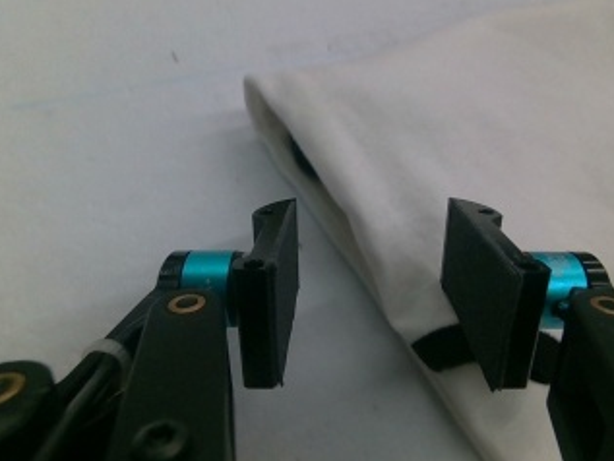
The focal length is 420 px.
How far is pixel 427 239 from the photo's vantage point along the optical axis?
0.117 m

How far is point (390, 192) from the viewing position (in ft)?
0.413

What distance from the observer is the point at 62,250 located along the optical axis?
111mm

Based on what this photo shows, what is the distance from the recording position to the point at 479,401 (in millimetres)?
98

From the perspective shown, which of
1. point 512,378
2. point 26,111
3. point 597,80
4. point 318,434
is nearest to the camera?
point 512,378

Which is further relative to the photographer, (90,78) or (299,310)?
(90,78)

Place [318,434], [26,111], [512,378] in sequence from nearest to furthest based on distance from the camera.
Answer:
1. [512,378]
2. [318,434]
3. [26,111]

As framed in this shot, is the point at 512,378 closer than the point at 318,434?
Yes

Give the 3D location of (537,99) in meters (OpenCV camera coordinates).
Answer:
(0.106, -0.060, 0.186)

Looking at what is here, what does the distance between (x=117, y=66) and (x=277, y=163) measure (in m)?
0.069

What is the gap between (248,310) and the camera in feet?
0.247

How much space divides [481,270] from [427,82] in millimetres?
115

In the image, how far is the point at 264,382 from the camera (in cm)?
7.8

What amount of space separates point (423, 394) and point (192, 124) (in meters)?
0.110

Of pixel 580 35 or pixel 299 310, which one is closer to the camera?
pixel 299 310

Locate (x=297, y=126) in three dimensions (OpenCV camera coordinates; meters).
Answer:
(-0.003, -0.032, 0.131)

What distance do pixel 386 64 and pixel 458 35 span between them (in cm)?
5.1

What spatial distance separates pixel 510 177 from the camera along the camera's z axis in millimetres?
158

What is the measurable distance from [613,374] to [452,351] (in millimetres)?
41

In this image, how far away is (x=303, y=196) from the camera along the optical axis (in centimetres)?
12.5

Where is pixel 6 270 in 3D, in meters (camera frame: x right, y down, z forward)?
(-0.072, 0.010, 0.106)

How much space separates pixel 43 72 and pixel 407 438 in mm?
156

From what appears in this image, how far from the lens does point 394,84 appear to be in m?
0.166
